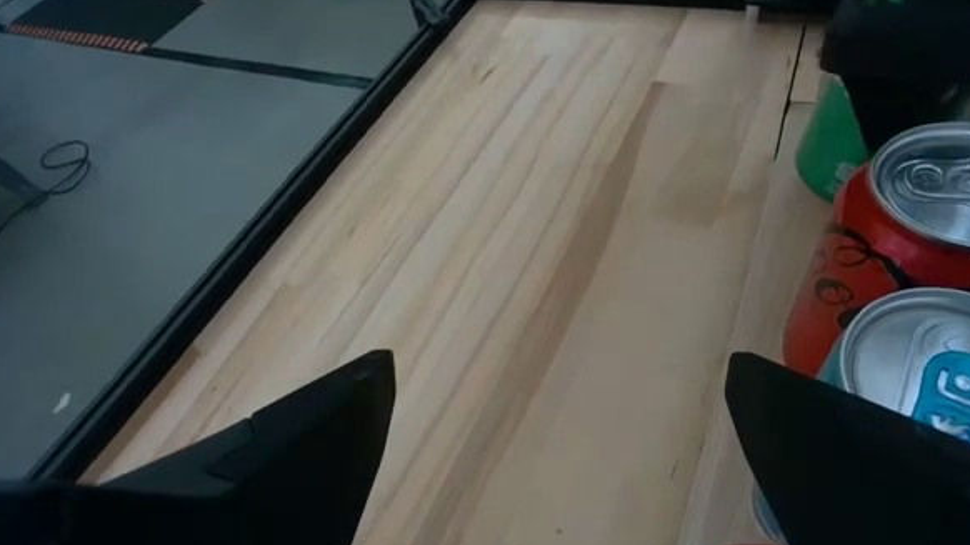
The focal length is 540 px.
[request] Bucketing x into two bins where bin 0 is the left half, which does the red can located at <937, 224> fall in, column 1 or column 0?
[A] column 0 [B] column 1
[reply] [B] column 1
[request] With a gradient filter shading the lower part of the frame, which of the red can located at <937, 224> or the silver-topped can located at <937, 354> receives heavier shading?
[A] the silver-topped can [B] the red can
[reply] [A] the silver-topped can
